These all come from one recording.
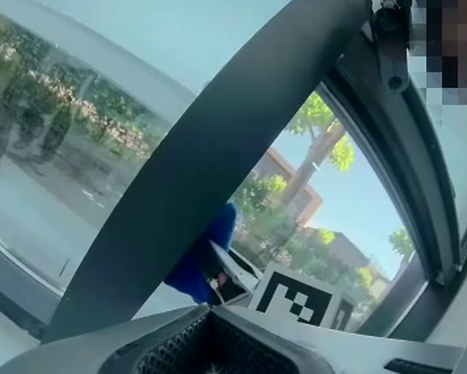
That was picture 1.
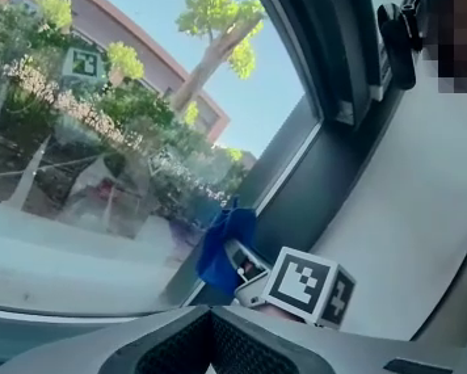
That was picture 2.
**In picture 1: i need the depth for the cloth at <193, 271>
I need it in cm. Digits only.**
23.8

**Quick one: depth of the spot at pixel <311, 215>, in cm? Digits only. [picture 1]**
41.1

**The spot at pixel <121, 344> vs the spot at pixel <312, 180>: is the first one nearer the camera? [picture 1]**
Yes.

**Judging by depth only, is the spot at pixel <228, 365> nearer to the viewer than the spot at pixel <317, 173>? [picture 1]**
Yes.

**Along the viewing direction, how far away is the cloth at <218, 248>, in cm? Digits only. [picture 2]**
31.5

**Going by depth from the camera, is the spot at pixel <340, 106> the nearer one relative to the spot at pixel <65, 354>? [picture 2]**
No.

